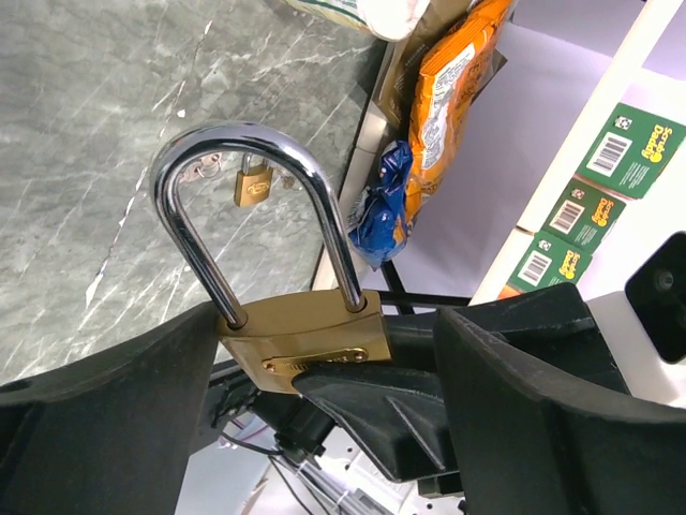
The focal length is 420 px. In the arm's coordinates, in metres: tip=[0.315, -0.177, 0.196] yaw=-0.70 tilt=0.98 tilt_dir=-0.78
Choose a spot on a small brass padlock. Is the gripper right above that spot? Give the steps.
Small brass padlock: pixel (253, 179)
Going straight down, the gripper lands at: (324, 310)
Gap right in the picture ≈ 0.123 m (measured parallel to the ground, though from here the point appears left of the landing spot)
Gap up in the picture ≈ -0.125 m (measured parallel to the ground, though from here the point appears above the landing spot)
Picture right, in the arm's axes = (cos(yaw), sin(yaw)) = (cos(-0.70), sin(-0.70)) = (0.765, -0.644)
Picture up, in the arm's axes = (-sin(yaw), cos(yaw)) = (0.644, 0.765)
Move = gap right × picture right + gap up × picture up = 0.123 × (0.765, -0.644) + (-0.125) × (0.644, 0.765) = (0.014, -0.175) m
Goal = tip + move = (0.315, -0.177) + (0.014, -0.175) = (0.329, -0.352) m
Length of the move = √(0.014² + (-0.175)²) = 0.176 m
Lined up (within 0.02 m)? 0.176 ≥ 0.02, so no
